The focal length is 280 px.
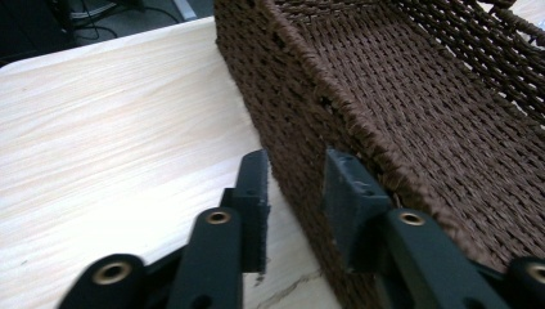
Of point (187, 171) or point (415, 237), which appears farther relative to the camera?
point (187, 171)

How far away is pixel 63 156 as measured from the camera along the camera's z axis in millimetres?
241

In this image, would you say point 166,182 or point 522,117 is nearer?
point 166,182

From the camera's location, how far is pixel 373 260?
0.079m

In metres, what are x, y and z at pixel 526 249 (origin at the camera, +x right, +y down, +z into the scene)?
(0.185, 0.069, 0.201)

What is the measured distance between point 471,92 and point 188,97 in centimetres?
30.0

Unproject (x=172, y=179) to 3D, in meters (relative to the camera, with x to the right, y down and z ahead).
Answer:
(-0.081, 0.021, 0.231)

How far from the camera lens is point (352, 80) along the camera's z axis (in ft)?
0.979

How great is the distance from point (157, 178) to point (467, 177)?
0.855 ft

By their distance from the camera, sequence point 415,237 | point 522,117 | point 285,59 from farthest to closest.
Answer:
1. point 522,117
2. point 285,59
3. point 415,237

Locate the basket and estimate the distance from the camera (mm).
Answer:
(411, 97), 288 mm

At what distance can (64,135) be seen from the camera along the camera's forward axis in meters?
0.254

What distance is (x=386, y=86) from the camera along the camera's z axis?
295mm

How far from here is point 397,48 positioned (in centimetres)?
33.6

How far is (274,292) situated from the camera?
18.3 cm

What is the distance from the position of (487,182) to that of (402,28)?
228mm

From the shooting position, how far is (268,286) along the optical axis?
185 mm

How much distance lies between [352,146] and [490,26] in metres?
0.297
